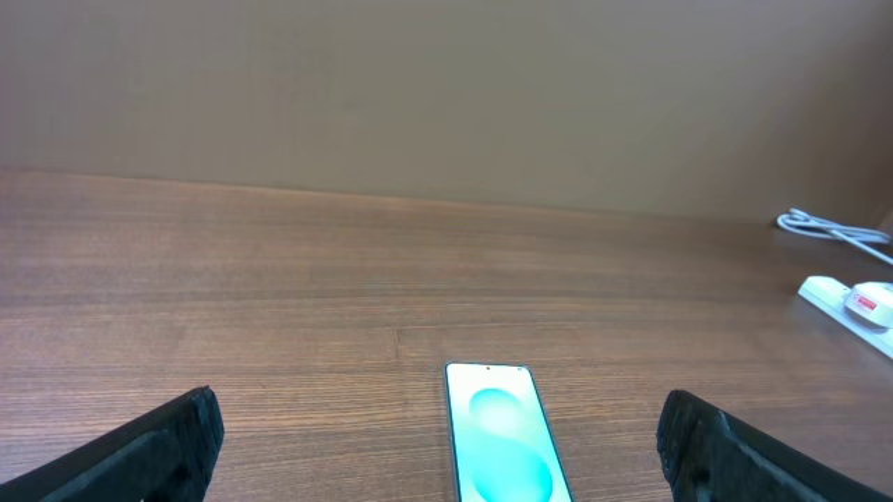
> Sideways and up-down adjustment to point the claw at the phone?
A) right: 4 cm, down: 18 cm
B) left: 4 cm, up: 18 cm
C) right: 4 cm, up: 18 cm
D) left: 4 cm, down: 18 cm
A)
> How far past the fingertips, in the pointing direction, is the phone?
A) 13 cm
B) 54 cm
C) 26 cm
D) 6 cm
A)
